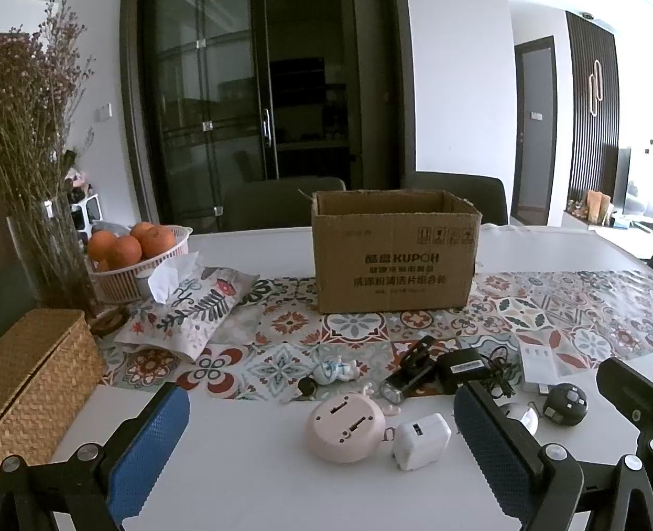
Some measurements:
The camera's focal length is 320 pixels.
Relative to the surface at [162, 410], how far back does the surface at [487, 158] sit, in cm? A rough figure will do.
Answer:
145
What depth would a depth sensor at the camera report for the surface at [160, 71], in cm? A rough figure will do.
Answer:
143
Depth of the surface at [215, 298] from the viewer, in cm? A rough figure will do.
Answer:
45
Where along the depth axis is the surface at [290, 447], counting from the camera, in cm? A rough figure will do.
Answer:
27
What's the distance to the surface at [212, 432] from the camera position, in cm? A rough figure will do.
Answer:
28
The surface at [162, 410] from the surface at [174, 429], distance, in cm? A rough figure will do.
Answer:
1
